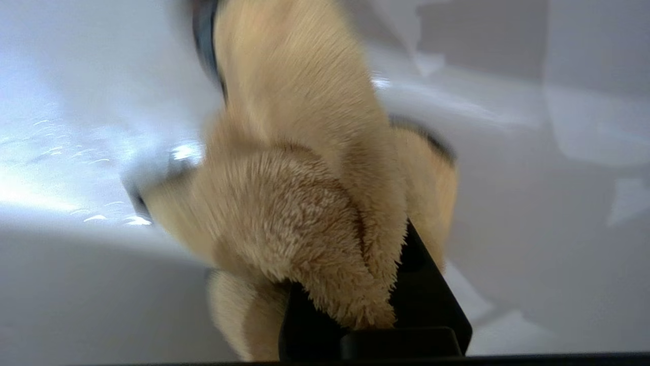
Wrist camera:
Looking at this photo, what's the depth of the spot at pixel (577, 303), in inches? 6.9in
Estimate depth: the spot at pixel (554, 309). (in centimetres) 17.9cm
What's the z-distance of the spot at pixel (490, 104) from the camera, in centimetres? 17.0cm
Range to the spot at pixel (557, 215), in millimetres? 176mm
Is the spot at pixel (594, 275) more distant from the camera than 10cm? yes
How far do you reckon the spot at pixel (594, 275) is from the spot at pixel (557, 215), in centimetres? 3.8cm
